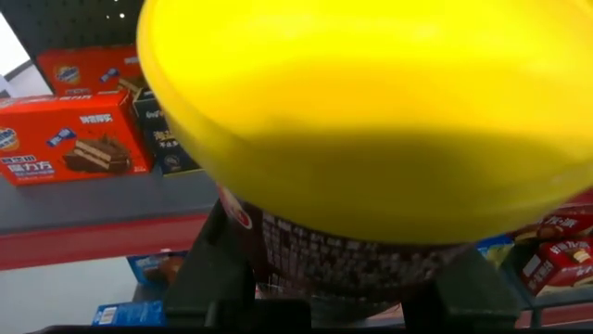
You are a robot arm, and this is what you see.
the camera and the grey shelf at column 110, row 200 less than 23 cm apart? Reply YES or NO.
NO

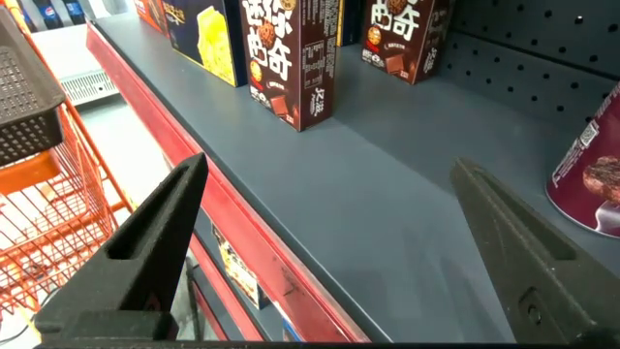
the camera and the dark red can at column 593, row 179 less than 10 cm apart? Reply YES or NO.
NO

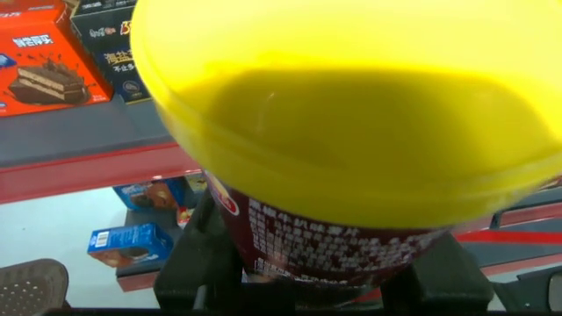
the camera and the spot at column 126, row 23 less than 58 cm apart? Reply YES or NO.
YES

